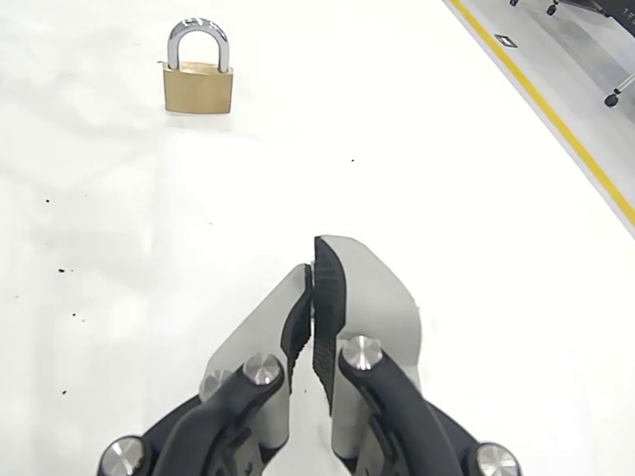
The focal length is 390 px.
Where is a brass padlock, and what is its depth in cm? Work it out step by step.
Location: (195, 86)
Endpoints: (197, 18), (197, 113)
Size in pixels = 113 - 18 = 95 px
Real size ≈ 6.0 cm
Distance = focal length × real size / size in pixels = 390 × 6.0 / 95 = 24.6 cm
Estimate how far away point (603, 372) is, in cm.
23.7
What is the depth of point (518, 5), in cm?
265.7
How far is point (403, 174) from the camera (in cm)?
28.8
